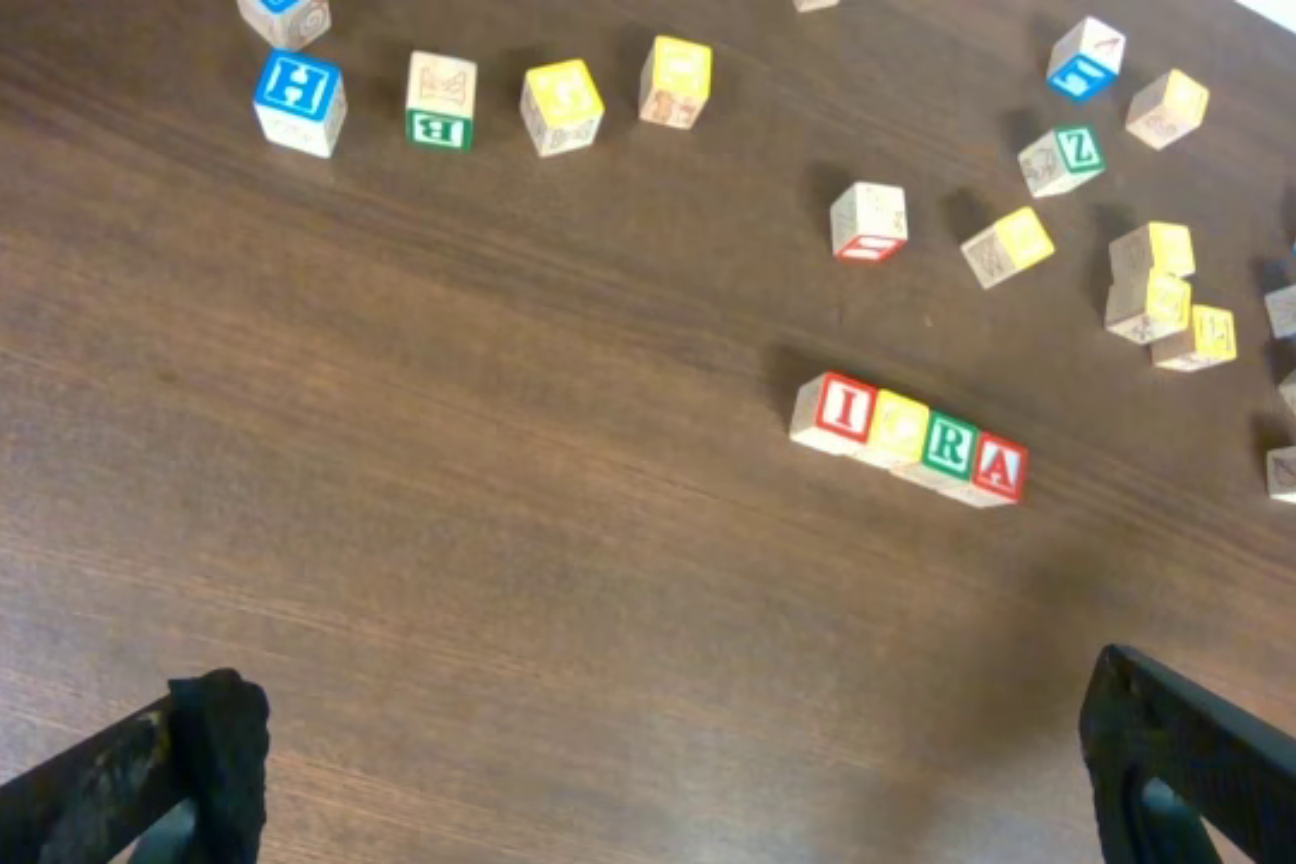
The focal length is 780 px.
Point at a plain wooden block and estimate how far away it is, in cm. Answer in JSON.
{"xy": [1170, 104], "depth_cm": 49.6}
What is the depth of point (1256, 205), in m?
0.541
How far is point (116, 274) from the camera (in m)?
0.337
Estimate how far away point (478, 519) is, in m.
0.360
